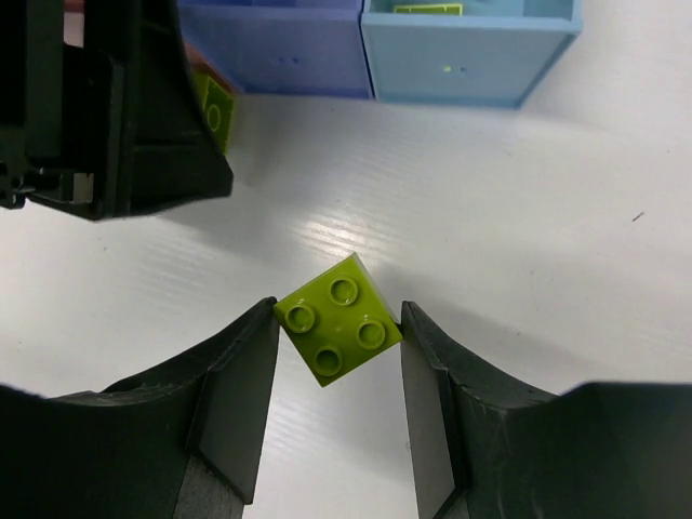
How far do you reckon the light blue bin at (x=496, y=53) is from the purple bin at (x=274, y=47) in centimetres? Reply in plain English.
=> Measured point to point, the light blue bin at (x=496, y=53) and the purple bin at (x=274, y=47) are 8.6 cm apart.
